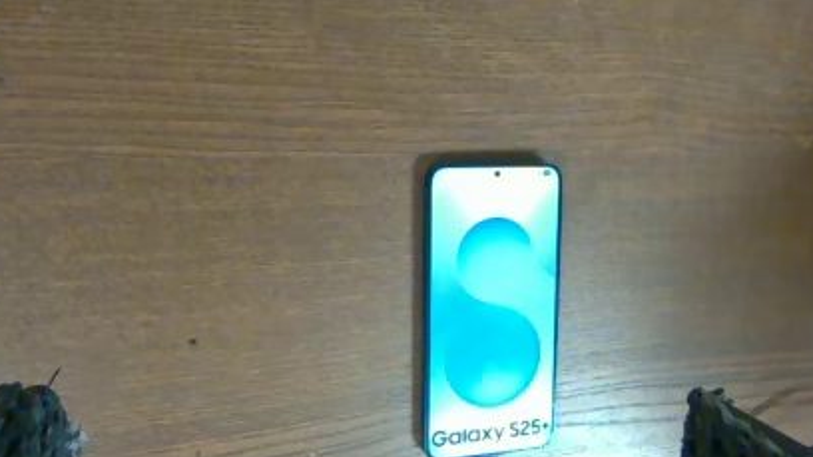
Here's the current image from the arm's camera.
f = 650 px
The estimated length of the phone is 6.1 inches.
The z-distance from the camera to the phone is 13.3 inches.
